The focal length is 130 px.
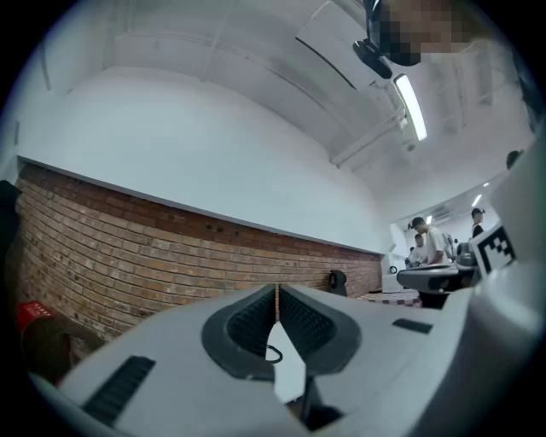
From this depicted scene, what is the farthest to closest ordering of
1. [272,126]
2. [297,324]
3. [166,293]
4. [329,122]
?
[329,122] → [272,126] → [166,293] → [297,324]

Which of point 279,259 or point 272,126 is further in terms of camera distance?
point 272,126

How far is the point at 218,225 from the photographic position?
32.64 inches

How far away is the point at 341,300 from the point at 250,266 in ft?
2.806

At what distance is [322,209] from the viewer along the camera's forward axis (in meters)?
1.254

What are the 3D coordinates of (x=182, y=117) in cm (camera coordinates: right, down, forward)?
(-73.1, -80.8, 73.5)

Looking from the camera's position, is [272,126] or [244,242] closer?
[244,242]

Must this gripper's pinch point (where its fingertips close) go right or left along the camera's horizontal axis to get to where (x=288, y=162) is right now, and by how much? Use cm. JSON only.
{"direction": "right", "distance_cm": 14.2}

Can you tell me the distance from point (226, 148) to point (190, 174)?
13.98 inches

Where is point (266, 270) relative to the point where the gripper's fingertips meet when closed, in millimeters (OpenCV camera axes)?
(-60, 331, 788)

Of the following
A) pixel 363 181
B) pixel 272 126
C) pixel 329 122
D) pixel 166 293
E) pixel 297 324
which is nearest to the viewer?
pixel 297 324

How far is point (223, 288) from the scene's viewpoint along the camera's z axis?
27.92 inches

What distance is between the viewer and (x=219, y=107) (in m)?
0.968

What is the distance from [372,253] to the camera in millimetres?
1802

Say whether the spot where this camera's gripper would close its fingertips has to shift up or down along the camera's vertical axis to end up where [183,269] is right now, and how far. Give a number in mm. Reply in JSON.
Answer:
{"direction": "down", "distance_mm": 244}

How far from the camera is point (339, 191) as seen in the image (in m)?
1.625

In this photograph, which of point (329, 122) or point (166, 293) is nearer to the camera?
point (166, 293)

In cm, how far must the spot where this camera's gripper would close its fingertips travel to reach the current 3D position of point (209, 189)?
77.1

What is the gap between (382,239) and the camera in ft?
7.014

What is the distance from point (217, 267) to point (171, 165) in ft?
2.286

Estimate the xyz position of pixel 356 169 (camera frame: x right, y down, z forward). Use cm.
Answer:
(168.0, -100.0, 226.7)

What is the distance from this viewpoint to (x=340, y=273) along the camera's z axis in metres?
1.121

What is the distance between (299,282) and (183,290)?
0.840 meters

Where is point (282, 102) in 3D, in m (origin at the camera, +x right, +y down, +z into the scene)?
(0.121, -1.550, 1.376)

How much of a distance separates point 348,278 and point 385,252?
149.9 centimetres

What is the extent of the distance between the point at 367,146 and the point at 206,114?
2038 mm

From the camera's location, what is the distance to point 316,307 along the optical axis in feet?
0.217
